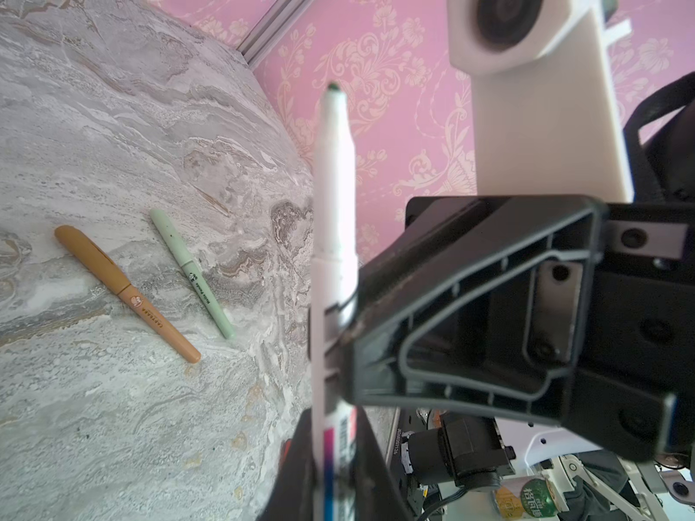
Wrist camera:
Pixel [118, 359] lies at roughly 20.7 cm from the camera.
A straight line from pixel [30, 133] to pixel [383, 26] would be 59.5 cm long.
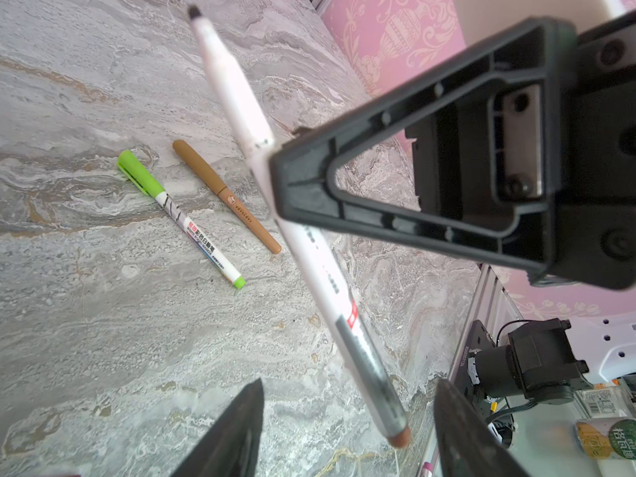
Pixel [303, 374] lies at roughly 27.9 cm from the camera.
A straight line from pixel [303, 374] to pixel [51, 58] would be 33.1 cm long.
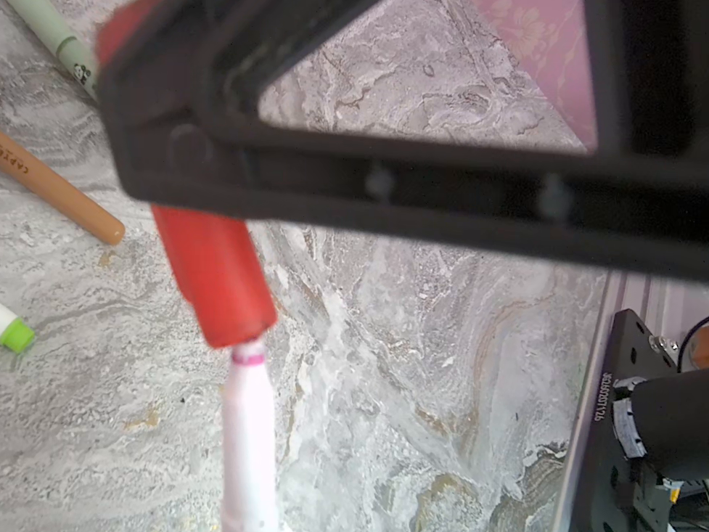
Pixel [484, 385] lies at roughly 30.9 cm from the camera.
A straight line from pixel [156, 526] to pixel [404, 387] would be 14.5 cm long.
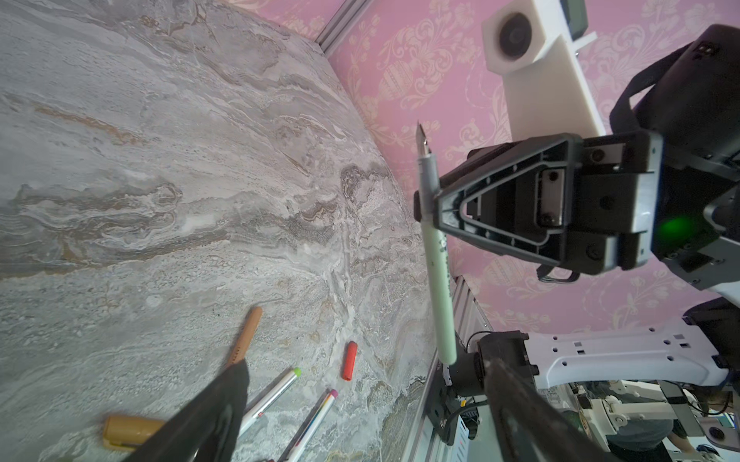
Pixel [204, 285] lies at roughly 25.0 cm from the camera.
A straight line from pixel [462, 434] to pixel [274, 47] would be 76.2 cm long.
